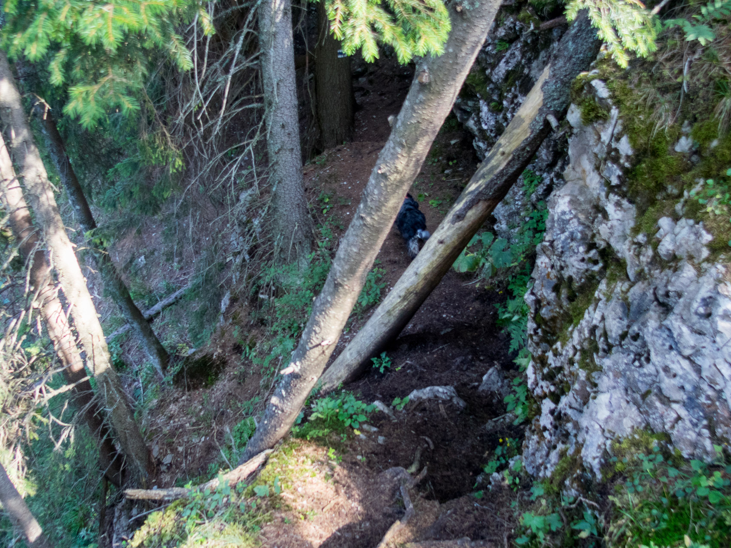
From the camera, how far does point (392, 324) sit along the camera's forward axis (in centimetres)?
505

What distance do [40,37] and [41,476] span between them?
509 cm

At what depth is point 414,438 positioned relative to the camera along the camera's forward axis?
12.8 ft

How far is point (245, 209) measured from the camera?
696 cm

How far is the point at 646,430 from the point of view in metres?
2.33

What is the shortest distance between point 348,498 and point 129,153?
629 centimetres

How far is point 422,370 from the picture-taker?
483cm

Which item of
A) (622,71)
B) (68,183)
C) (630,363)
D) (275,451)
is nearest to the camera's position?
(630,363)

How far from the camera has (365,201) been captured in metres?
2.82

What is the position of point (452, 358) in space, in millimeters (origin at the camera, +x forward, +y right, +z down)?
(4913, 1034, 1013)

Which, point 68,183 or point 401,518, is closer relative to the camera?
point 401,518

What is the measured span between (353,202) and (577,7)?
5.84 m

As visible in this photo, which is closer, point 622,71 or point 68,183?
point 622,71

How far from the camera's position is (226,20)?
7306 mm

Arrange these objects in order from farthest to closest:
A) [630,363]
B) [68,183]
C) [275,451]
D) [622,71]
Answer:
[68,183] → [275,451] → [622,71] → [630,363]

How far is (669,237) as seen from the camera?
2.49 metres

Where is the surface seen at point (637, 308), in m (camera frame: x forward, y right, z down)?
(2.60, 1.73, 0.22)

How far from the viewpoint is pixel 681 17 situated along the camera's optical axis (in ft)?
9.20

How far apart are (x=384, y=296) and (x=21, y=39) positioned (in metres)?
4.83

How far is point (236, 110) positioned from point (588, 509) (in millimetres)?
6156

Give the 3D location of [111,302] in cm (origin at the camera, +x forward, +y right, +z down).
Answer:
(1176, -718, 81)

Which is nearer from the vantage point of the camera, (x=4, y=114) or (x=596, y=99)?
(x=596, y=99)

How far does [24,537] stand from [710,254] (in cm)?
604
